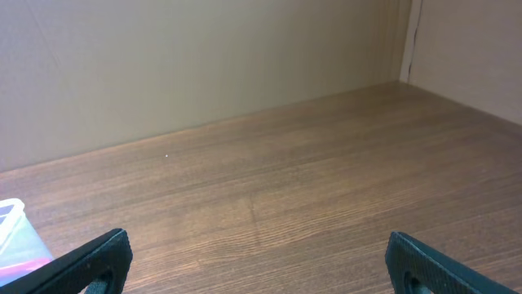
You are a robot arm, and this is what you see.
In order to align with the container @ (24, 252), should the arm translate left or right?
Left

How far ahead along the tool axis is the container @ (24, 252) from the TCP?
0.134 m

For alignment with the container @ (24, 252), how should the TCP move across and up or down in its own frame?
0.250 m left / 0.149 m down

